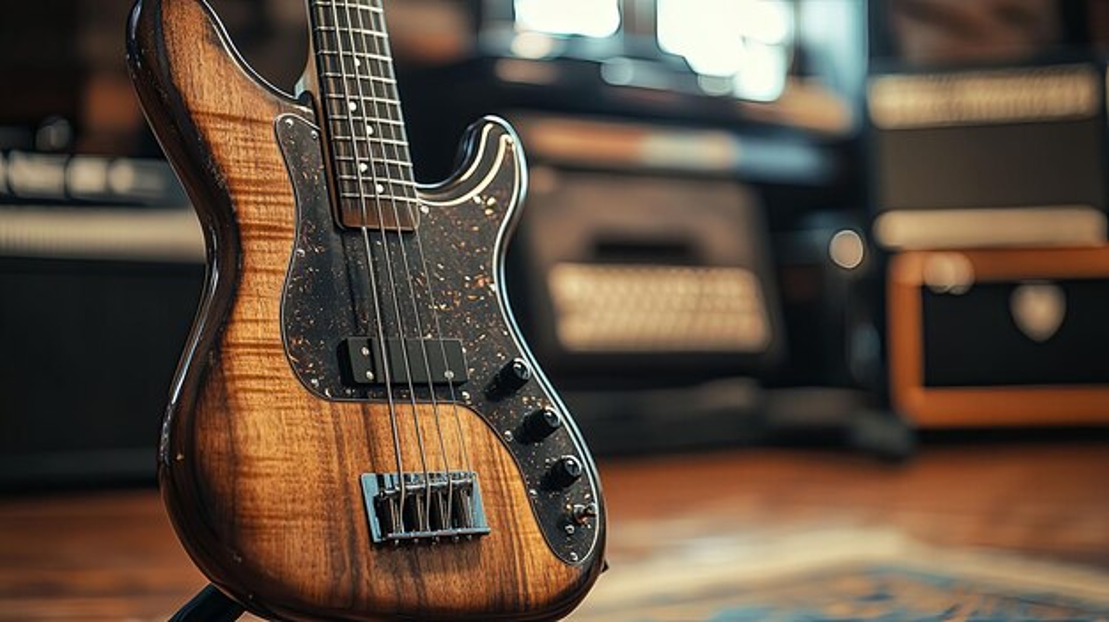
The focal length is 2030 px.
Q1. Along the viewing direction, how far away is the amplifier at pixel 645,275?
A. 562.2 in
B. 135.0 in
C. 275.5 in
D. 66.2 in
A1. B

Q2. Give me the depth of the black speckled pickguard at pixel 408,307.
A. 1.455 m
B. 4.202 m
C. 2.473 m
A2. A

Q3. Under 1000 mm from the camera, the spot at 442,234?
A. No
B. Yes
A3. A

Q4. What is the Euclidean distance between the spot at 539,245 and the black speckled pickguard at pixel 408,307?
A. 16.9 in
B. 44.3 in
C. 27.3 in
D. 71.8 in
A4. D

